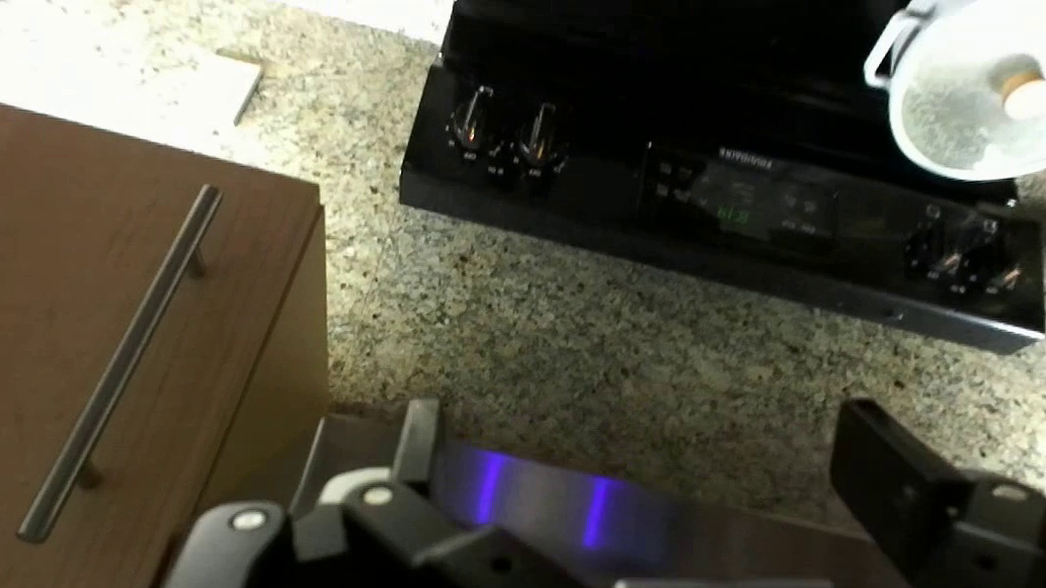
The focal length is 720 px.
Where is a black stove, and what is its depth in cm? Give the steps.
Pixel: (659, 136)
Opposite edges: (442, 52), (1016, 195)
Size in the image = √((1016 - 442)² + (195 - 52)²) = 592 px
Actual size ≈ 73.8 cm
Distance = focal length × actual size / size in the image = 720 × 73.8 / 592 = 89.8 cm
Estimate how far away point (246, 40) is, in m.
0.946
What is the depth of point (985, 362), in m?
0.892
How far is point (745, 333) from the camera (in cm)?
84.6
